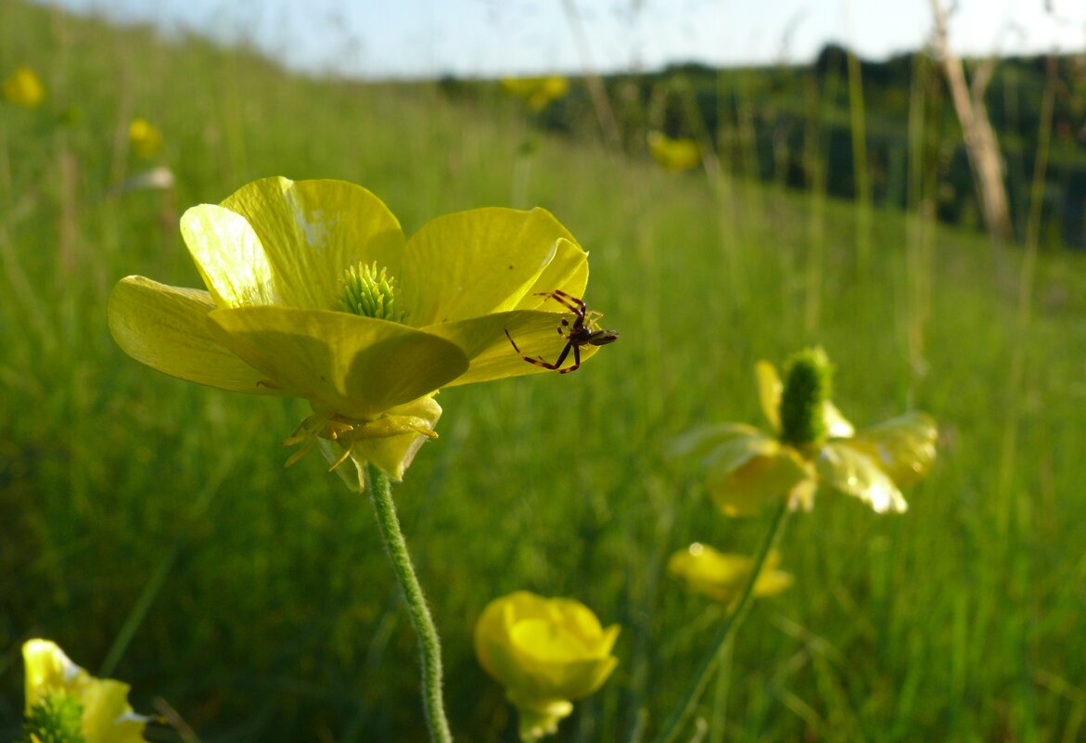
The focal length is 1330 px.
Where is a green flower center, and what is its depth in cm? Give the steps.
Pixel: (806, 398)
Endpoints: (798, 445), (813, 348)
Size in the image = √((813 - 798)² + (445 - 348)²) = 98 px
Actual size ≈ 1.1 cm
Depth = focal length · actual size / size in the image = 1330 · 1.1 / 98 = 14.9 cm
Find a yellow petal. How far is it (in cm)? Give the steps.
Pixel: (338, 357)
Endpoints: (213, 331), (458, 375)
Size in the image = √((458 - 213)² + (375 - 331)²) = 249 px
Actual size ≈ 1.7 cm
Depth = focal length · actual size / size in the image = 1330 · 1.7 / 249 = 9.1 cm
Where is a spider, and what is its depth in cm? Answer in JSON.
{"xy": [570, 332], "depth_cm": 9.5}
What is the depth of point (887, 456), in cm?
13.7
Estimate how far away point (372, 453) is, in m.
0.095
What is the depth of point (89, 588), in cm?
19.3
